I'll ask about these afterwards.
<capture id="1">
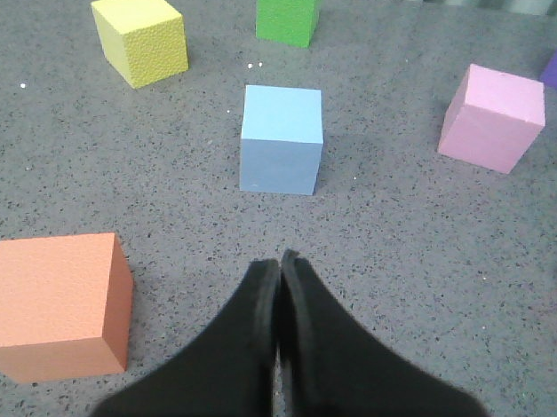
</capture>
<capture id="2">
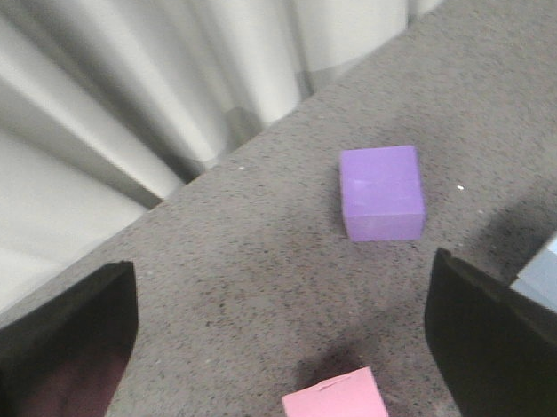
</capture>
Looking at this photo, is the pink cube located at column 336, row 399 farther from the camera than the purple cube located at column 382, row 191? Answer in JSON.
{"result": false}
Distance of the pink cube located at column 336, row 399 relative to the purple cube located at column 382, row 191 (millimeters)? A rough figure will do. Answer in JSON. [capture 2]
{"result_mm": 148}
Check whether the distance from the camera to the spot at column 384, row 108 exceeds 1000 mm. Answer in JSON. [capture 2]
{"result": false}
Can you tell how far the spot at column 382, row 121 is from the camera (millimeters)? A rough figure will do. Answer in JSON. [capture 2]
{"result_mm": 428}
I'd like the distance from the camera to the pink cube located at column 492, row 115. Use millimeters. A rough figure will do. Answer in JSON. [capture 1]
{"result_mm": 344}
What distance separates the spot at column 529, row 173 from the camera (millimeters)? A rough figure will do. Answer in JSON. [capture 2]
{"result_mm": 377}
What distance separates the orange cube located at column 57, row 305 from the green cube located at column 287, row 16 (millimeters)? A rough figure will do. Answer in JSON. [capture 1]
{"result_mm": 361}
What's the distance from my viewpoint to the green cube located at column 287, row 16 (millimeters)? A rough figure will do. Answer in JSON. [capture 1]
{"result_mm": 452}
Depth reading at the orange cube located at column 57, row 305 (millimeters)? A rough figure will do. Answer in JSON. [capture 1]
{"result_mm": 220}
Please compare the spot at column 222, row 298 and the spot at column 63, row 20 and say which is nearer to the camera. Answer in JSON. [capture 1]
{"result": "spot at column 222, row 298"}
